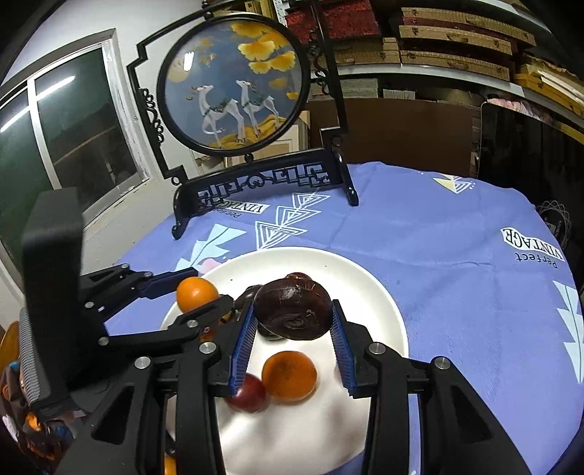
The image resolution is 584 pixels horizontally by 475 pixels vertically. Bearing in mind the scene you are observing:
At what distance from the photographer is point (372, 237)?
324 millimetres

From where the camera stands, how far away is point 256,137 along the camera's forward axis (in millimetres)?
396

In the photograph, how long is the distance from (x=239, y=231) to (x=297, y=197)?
0.15 m

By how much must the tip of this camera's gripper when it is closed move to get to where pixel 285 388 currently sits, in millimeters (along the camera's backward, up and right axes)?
(-20, -71, -7)

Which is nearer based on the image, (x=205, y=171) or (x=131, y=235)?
(x=131, y=235)

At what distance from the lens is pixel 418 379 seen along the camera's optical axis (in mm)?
60

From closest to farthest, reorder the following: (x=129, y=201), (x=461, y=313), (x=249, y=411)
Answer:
(x=249, y=411), (x=461, y=313), (x=129, y=201)

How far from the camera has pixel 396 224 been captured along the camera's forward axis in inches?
13.13

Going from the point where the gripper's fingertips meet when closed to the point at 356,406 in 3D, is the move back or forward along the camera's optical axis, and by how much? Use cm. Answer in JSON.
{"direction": "forward", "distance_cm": 2.1}

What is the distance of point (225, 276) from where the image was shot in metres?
0.28

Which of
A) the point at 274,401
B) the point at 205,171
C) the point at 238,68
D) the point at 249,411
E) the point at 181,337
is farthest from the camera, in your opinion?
the point at 205,171

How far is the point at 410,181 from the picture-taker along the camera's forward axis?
0.43 metres

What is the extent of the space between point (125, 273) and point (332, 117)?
3.726ft

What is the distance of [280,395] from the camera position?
0.491 ft

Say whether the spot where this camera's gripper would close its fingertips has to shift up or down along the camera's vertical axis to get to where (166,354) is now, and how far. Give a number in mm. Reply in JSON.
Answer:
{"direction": "down", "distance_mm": 27}

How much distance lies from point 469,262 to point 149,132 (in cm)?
62.4

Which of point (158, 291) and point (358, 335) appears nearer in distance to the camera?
point (358, 335)

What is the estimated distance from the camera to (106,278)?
0.441ft

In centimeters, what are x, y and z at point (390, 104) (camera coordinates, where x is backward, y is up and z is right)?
(-80.2, 65.7, 44.0)

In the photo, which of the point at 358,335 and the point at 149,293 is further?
the point at 149,293

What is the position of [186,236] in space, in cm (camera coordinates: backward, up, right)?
(-44.2, 2.5, -22.8)

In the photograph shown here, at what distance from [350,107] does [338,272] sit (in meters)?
1.00

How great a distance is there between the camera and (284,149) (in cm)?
118.3

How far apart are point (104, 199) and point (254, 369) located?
1.36 metres

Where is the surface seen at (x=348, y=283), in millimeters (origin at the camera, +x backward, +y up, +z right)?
(-240, -38, 60)

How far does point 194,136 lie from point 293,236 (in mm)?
293

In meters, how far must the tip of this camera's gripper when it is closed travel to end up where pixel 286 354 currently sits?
0.06
